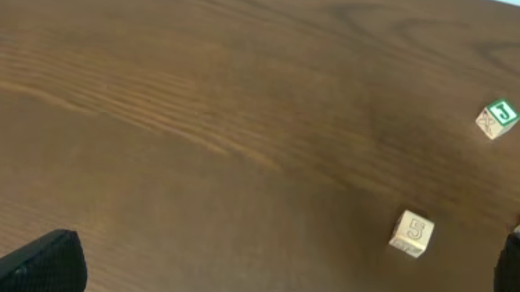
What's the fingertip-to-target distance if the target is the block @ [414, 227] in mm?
Roughly 366 millimeters.
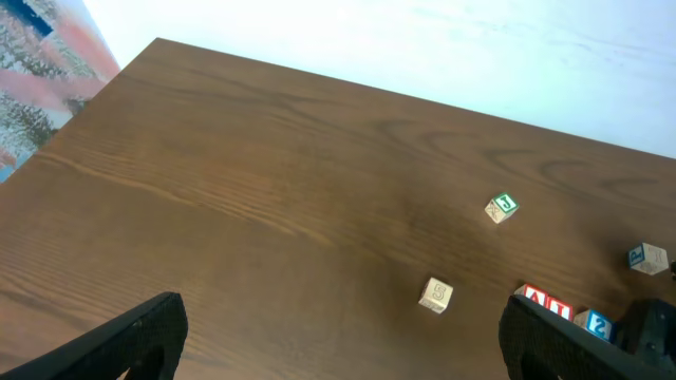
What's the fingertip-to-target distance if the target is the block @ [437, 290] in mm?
Roughly 366 millimeters.
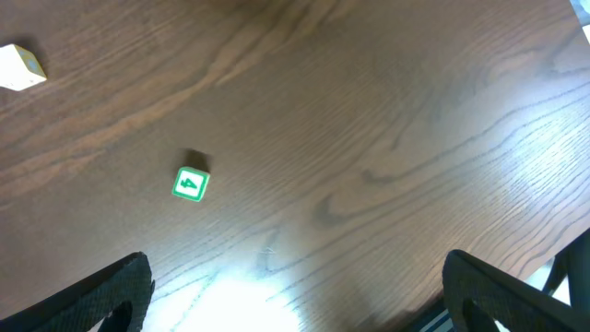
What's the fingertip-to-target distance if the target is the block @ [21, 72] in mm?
Roughly 339 millimeters.
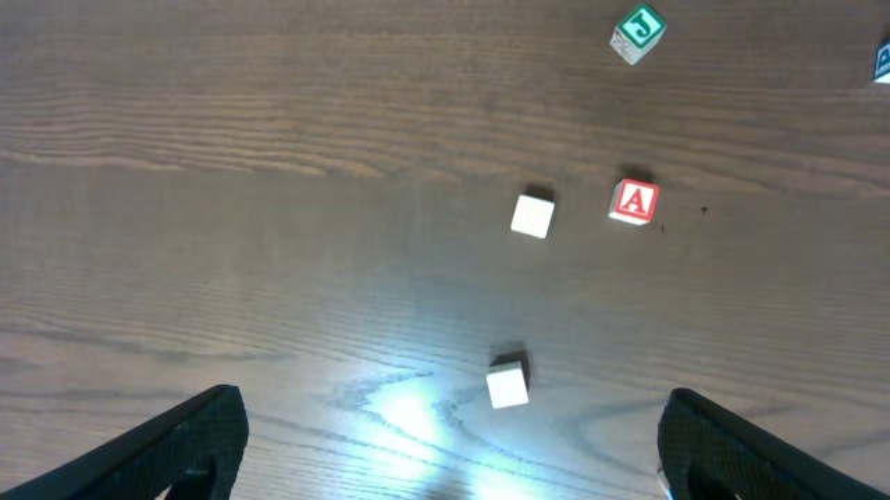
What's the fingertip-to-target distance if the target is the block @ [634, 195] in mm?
Roughly 325 millimeters.
